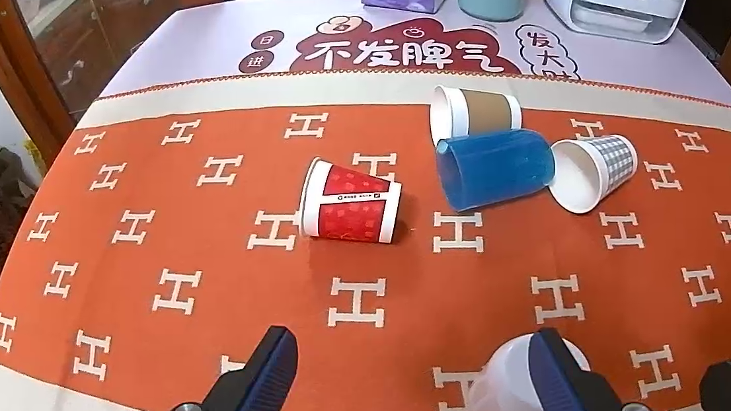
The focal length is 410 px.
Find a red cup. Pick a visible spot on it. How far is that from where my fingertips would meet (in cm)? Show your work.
Where the fingertips would meet: pixel (414, 327), depth ~ 13.1 cm
Red cup: pixel (351, 209), depth ~ 32.9 cm
Ahead = object depth - fingertip depth = 32.9 - 13.1 = 19.8 cm
Right of the fingertips ~ -5.2 cm
Down from the fingertips ~ -4.5 cm
Distance = sqrt(ahead**2 + right**2 + down**2) = sqrt(19.8**2 + (-5.2)**2 + (-4.5)**2) = 21.0 cm
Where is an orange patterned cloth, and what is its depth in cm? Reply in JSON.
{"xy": [359, 300], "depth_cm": 33.9}
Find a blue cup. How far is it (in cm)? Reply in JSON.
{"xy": [496, 167], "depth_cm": 36.2}
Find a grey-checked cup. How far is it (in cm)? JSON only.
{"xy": [593, 172], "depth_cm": 36.1}
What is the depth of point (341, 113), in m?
0.48
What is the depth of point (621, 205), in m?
0.41
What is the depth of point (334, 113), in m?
0.48
